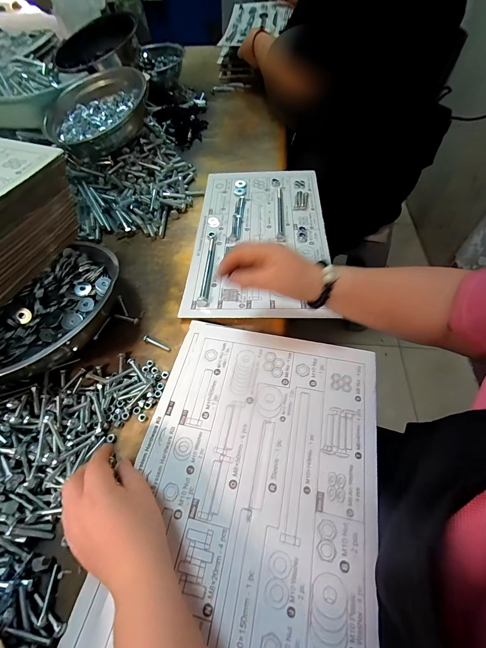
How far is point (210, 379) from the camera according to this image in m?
0.362

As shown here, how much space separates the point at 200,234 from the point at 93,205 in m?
0.227

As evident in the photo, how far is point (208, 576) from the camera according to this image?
261 millimetres

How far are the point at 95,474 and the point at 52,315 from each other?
0.267 meters

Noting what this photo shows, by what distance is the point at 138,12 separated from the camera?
0.893 metres

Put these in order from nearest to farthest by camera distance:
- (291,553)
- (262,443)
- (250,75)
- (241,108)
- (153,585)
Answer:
(153,585) < (291,553) < (262,443) < (241,108) < (250,75)

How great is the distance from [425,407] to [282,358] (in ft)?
3.316

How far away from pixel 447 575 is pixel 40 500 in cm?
36.4

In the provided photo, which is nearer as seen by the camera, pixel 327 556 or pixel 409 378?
pixel 327 556

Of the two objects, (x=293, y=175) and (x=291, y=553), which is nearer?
(x=291, y=553)

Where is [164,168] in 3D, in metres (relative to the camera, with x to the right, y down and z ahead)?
(-0.164, -0.325, 0.586)

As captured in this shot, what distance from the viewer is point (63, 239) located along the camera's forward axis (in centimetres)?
42.4

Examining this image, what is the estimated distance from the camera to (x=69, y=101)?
0.573m

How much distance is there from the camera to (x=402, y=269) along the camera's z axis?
0.335 meters

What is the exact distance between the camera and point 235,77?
1.025 meters

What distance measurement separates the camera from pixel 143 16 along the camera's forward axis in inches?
36.74

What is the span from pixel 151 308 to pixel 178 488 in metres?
0.259

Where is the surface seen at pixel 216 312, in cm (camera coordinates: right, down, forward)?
(-3.9, -1.7, 41.9)

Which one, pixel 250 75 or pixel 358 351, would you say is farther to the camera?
pixel 250 75

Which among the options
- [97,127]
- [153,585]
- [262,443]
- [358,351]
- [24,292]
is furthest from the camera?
[97,127]

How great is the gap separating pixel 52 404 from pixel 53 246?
226 millimetres

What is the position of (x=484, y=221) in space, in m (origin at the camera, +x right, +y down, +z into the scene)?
(0.984, -0.417, 1.144)

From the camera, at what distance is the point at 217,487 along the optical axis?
0.299 m
